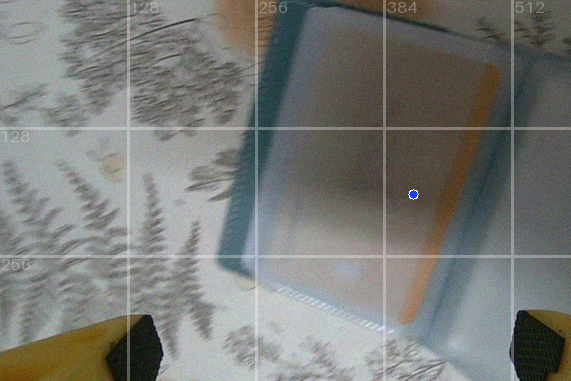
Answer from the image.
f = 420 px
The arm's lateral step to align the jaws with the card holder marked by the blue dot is 1.0 inches to the right.
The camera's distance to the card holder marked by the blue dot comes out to 5.2 inches.
